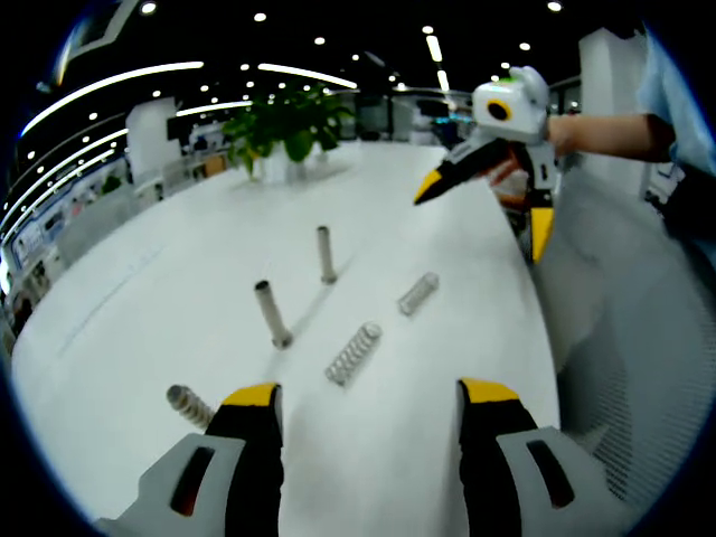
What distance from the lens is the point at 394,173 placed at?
2.085 feet

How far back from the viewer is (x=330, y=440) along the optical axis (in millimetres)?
113

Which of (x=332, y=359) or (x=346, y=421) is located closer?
(x=346, y=421)

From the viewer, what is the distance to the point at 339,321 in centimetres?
19.3

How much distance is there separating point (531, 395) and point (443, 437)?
75 millimetres

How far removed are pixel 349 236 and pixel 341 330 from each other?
16.2 cm

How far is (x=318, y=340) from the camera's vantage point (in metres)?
0.18

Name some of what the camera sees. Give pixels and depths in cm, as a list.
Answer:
- sprung pin (188,406): 7.7 cm

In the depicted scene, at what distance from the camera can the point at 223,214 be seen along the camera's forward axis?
1.412ft

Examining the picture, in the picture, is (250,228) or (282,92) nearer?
(250,228)

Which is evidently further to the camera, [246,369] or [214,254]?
[214,254]

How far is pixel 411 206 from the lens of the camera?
1.348ft

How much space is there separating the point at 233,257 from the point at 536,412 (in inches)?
14.13

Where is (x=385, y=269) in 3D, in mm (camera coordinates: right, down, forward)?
(22, -5, 253)

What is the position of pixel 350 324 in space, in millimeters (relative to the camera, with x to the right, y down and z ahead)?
(-12, 42, 190)

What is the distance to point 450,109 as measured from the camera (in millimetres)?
4072

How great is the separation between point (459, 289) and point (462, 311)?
0.104 feet

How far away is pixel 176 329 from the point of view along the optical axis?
0.18 metres
